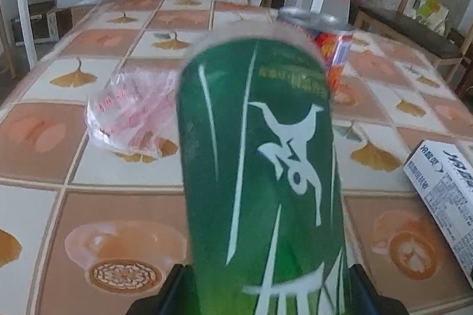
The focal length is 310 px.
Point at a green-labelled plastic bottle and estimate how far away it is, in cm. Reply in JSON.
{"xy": [263, 180], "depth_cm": 9.5}
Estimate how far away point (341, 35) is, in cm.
19.8
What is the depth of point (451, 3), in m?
1.277
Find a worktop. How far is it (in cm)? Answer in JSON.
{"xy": [13, 165], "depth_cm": 17.4}
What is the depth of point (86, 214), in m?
0.168
